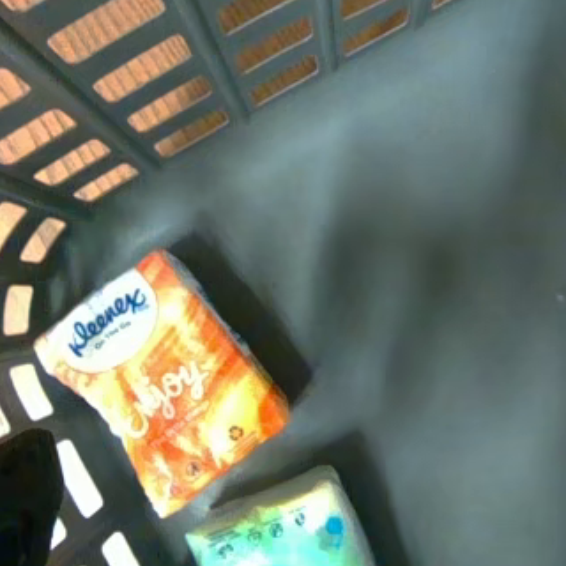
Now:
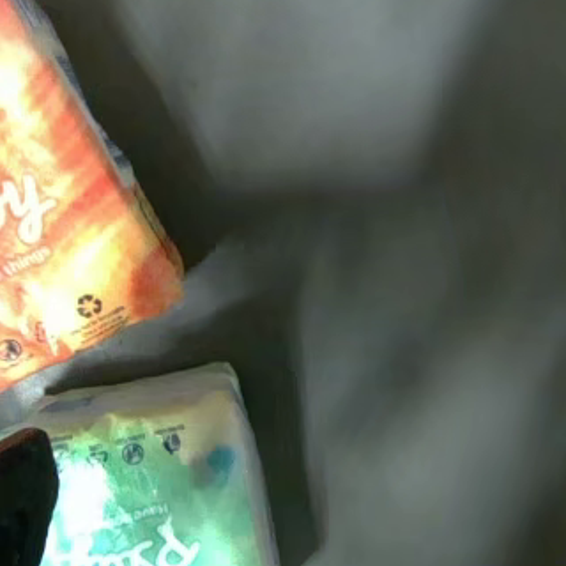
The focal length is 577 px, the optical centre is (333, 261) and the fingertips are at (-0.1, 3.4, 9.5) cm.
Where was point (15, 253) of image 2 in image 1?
[190, 407]
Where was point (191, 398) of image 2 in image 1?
[308, 487]
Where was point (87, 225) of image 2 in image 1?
[227, 383]
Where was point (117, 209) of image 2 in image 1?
[243, 370]
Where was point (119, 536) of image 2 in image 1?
out of view
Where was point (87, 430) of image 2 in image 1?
[245, 519]
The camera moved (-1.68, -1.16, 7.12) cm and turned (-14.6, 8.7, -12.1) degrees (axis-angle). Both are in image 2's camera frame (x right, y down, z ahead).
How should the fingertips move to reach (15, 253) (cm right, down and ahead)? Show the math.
Same point in image 1: (190, 407)
Lens distortion: small
Without the rotation = (190, 407) rotated by (14.6, -8.7, 12.1) degrees = (85, 218)
Shift in x = 85 - 15 = 70 px
Pixels from centre = 85 - 333 = -248 px
Depth = (focal length * move right - pixels from centre * move ahead) / shift = (577 * (-1.68) - (-248) * 7.12) / 70 = (-969.36 - (-1765.76)) / 70 = 796.4 / 70 = 11.4 cm
Right of the camera = (x - centre x) * depth / focal length = (15 - 333) * 11.4 / 577 = -6.3 cm
Down from the camera = (y - centre y) * depth / focal length = (253 - 261) * 11.4 / 577 = -0.2 cm
From the fingertips = (right, down, depth) - fingertips = (-6.3, -0.2, 11.4) - (-0.1, 3.4, 9.5) = (-6.2, -3.6, 1.9) cm
Between the fingers? no
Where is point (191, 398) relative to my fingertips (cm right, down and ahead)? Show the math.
Same point in image 1: (308, 487)
Lens distortion: small
Without the rotation = (308, 487) rotated by (14.6, -8.7, 12.1) degrees = (193, 315)
Shift in y = 315 - 398 = -83 px
Pixels from centre = 315 - 261 = 54 px
Depth = (focal length * move down - pixels from centre * move ahead) / shift = (577 * (-1.16) - 54 * 7.12) / (-83) = (-669.32 - 384.48) / (-83) = -1053.8 / (-83) = 12.7 cm
Right of the camera = (x - centre x) * depth / focal length = (191 - 333) * 12.7 / 577 = -3.1 cm
Down from the camera = (y - centre y) * depth / focal length = (398 - 261) * 12.7 / 577 = 3.0 cm
From the fingertips = (right, down, depth) - fingertips = (-3.1, 3.0, 12.7) - (-0.1, 3.4, 9.5) = (-3.0, -0.4, 3.2) cm
Between the fingers? no
